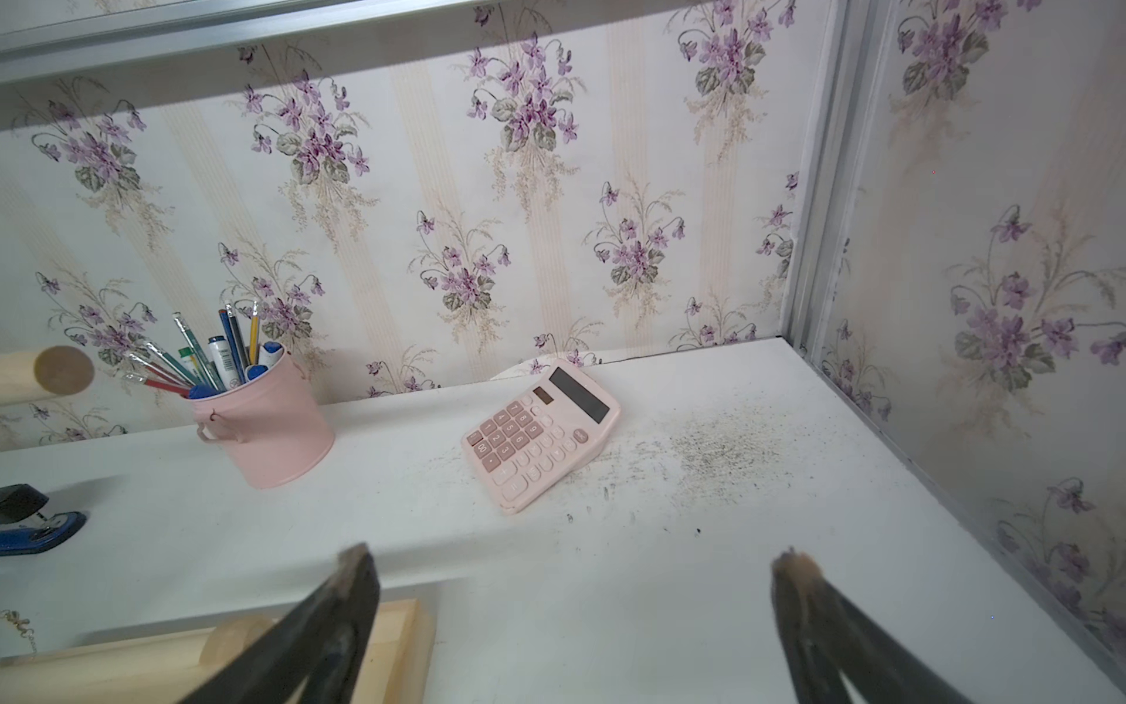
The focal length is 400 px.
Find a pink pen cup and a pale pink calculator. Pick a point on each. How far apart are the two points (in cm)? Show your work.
Pink pen cup: at (275, 436), depth ~ 40.3 cm
Pale pink calculator: at (549, 431), depth ~ 40.6 cm
Difference across the image ~ 28.0 cm
Depth difference = 40.6 - 40.3 = 0.3 cm
Total distance = sqrt(difference across the image**2 + depth difference**2) = sqrt(28.0**2 + 0.3**2) = 28.0 cm
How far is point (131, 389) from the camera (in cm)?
52.7
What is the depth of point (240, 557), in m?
0.36
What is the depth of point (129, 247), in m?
0.45
